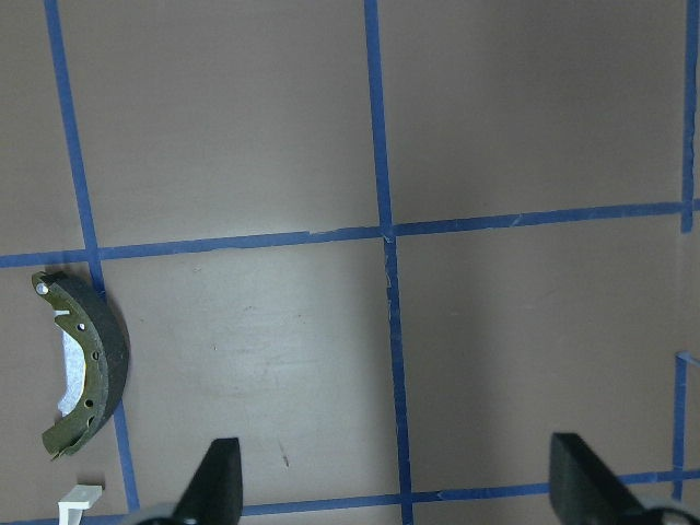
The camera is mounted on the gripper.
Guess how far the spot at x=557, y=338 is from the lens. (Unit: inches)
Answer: I'd estimate 16.8 in.
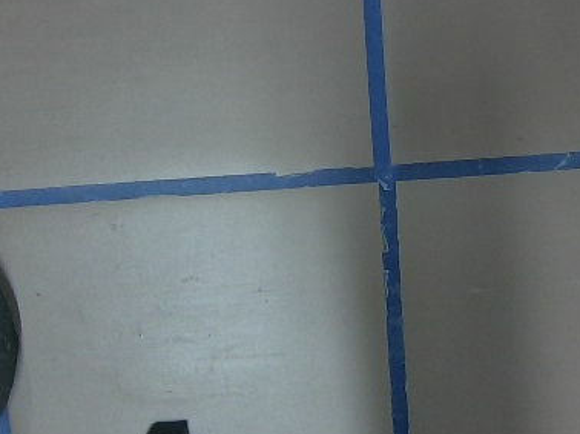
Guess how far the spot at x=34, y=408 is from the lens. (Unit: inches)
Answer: I'd estimate 17.8 in.
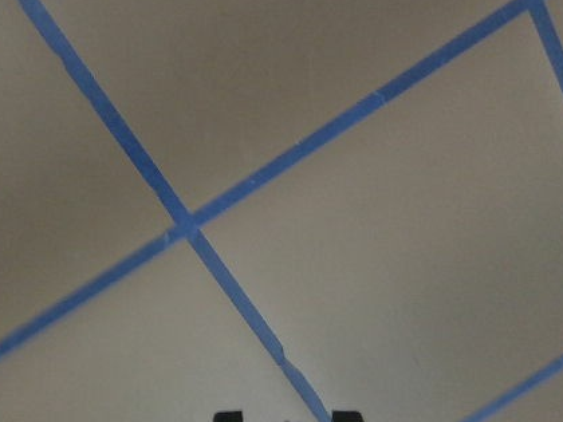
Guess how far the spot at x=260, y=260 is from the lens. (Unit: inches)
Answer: I'd estimate 15.4 in.
